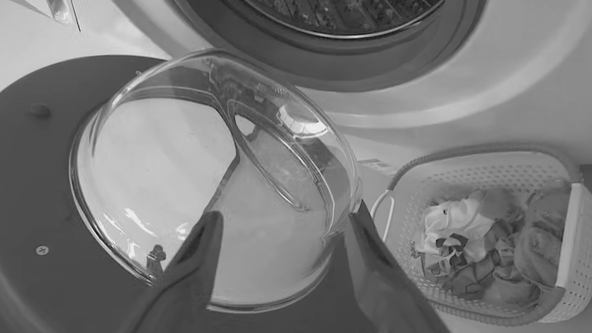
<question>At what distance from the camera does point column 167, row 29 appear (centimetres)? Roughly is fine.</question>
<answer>about 40cm</answer>
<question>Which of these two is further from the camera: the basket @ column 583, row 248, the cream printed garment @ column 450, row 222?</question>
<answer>the cream printed garment</answer>
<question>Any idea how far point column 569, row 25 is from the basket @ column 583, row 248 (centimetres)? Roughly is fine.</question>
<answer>about 23cm</answer>
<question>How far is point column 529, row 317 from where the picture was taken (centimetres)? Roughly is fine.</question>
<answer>about 37cm</answer>
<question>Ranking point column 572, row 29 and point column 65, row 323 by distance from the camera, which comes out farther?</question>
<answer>point column 572, row 29</answer>
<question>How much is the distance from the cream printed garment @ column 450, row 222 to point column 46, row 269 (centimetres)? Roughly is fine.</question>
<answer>about 55cm</answer>
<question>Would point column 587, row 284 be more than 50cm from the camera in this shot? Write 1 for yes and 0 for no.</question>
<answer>0</answer>
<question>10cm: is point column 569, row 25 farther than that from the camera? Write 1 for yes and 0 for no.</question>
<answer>1</answer>
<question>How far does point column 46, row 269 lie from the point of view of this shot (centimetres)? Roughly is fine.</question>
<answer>about 18cm</answer>
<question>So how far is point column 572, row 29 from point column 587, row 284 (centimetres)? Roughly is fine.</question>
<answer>about 27cm</answer>
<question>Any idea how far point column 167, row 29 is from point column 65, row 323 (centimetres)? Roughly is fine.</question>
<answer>about 36cm</answer>
